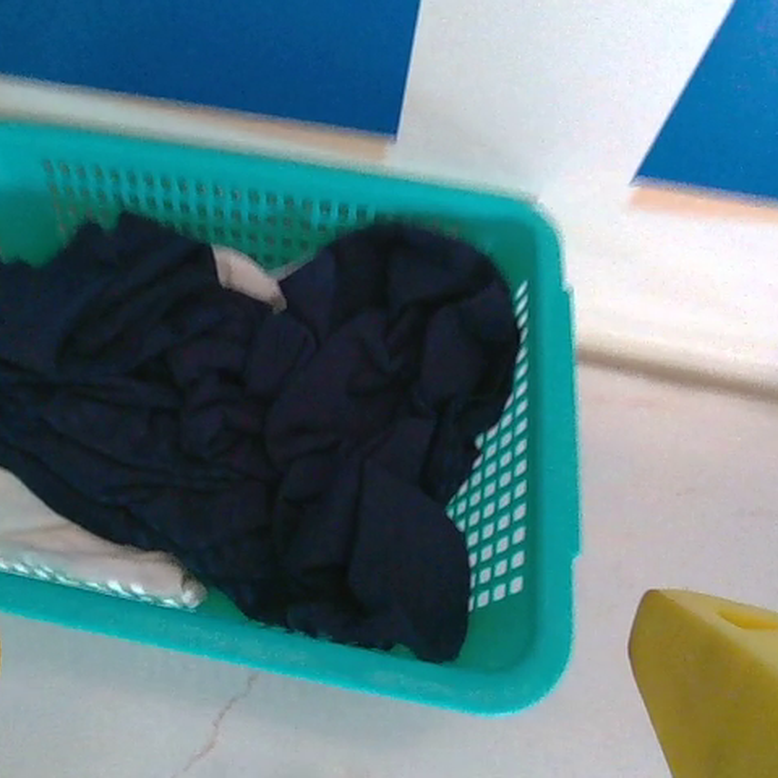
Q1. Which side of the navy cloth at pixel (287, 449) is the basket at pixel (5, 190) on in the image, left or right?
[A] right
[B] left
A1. B

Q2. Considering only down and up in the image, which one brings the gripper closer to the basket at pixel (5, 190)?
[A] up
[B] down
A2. A

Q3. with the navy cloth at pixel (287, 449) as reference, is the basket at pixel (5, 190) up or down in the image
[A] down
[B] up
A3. B

